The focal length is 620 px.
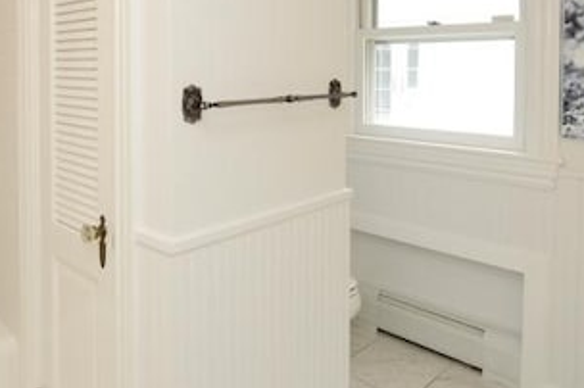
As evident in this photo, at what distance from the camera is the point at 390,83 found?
3223 mm

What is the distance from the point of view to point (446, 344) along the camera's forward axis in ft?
10.0

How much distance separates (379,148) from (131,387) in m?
1.92

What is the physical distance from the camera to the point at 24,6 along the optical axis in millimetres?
1912

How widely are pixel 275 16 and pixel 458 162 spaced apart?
56.2 inches

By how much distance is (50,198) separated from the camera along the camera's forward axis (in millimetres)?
1914

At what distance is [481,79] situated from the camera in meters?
2.90

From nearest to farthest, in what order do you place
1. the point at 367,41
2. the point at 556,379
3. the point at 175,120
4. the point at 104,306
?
the point at 175,120, the point at 104,306, the point at 556,379, the point at 367,41

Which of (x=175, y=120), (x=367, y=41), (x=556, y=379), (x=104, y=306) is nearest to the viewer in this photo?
(x=175, y=120)

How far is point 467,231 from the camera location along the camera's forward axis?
2.88 meters

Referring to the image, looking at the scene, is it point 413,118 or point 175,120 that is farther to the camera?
point 413,118

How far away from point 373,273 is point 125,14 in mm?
2175

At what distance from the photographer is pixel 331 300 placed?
204 centimetres

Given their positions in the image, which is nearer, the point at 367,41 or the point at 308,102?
the point at 308,102

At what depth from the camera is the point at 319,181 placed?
1.95m

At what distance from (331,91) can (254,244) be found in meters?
0.55

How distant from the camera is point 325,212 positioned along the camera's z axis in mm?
1976

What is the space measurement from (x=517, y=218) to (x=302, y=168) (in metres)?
1.24

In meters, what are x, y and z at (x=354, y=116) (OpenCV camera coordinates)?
(0.30, -0.39, 3.29)

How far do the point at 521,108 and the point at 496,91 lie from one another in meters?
0.17

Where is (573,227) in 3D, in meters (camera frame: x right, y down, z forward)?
(1.05, 0.13, 2.58)

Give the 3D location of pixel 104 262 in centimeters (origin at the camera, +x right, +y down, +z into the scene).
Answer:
(-52, 19, 167)

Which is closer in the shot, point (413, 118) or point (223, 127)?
point (223, 127)
